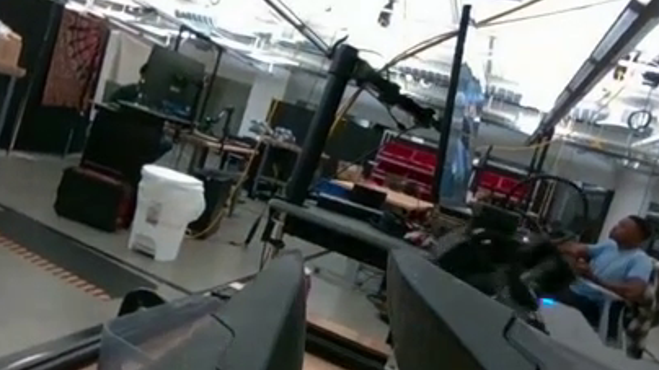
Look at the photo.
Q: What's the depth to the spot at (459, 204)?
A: The spot at (459, 204) appears at a camera distance of 119.3 centimeters.
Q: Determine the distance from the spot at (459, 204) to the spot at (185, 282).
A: A string stretched from the spot at (459, 204) to the spot at (185, 282) would measure 274.1 centimeters.
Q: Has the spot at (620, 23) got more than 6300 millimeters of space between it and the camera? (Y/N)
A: N
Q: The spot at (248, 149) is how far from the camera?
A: From where the picture was taken, the spot at (248, 149) is about 535.2 centimeters away.
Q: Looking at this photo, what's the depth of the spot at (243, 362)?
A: The spot at (243, 362) lies at roughly 6.2 centimeters from the camera.
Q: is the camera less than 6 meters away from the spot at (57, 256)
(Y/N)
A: Y
